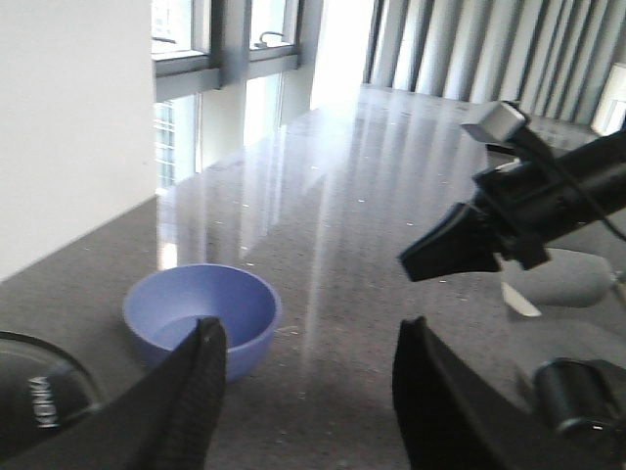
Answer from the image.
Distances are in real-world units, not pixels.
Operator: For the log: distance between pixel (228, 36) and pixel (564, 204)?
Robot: 147.6 cm
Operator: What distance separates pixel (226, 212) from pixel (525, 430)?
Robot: 76.1 cm
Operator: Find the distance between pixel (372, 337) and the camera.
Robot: 56.5 cm
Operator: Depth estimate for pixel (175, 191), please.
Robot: 86.0 cm
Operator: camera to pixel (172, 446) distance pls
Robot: 7.2 cm
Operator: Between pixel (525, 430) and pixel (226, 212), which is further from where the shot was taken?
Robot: pixel (226, 212)
